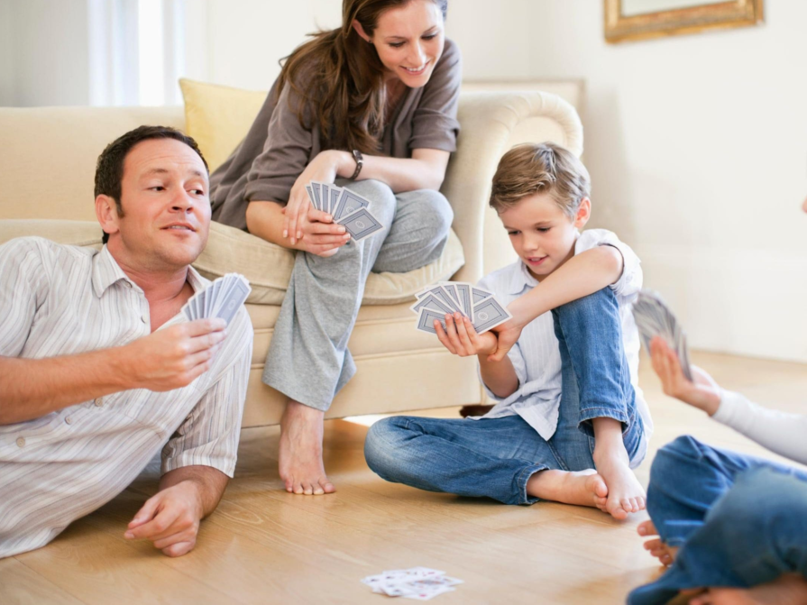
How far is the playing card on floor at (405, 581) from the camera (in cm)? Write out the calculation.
Edges: (361, 582), (462, 582)
True span ≈ 15.1 cm
Span in pixels = 462 - 361 = 101 px
Focal length ≈ 1020 px
Depth = focal length * true span / span in pixels = 1020 * 15.1 / 101 = 152.5 cm
